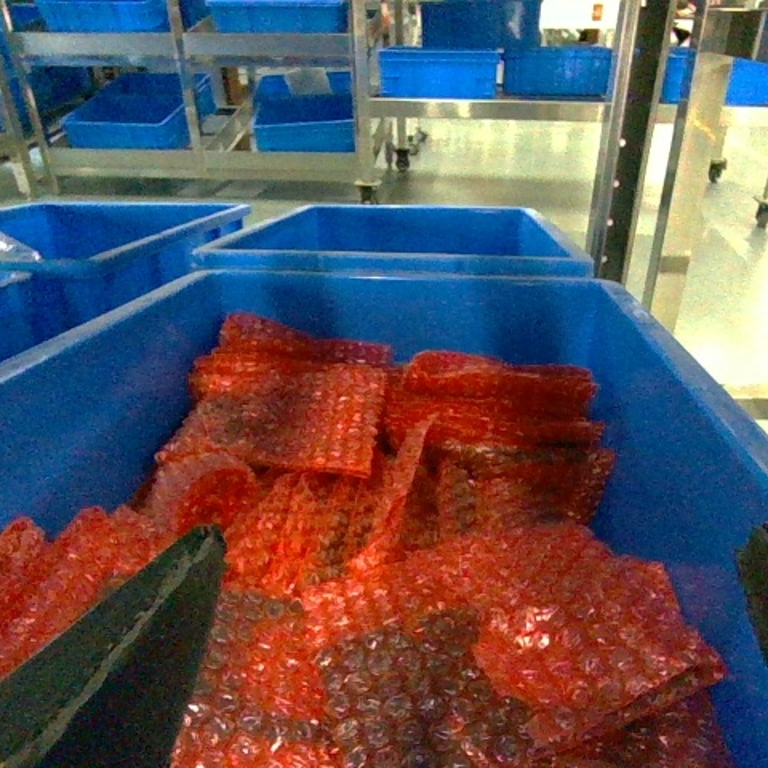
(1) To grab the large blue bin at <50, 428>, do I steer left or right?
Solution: Left.
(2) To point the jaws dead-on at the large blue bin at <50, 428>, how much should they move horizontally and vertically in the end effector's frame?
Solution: Left 20.3 cm, then down 11.0 cm.
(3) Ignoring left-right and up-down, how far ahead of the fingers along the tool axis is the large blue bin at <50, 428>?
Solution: Around 20.1 cm.
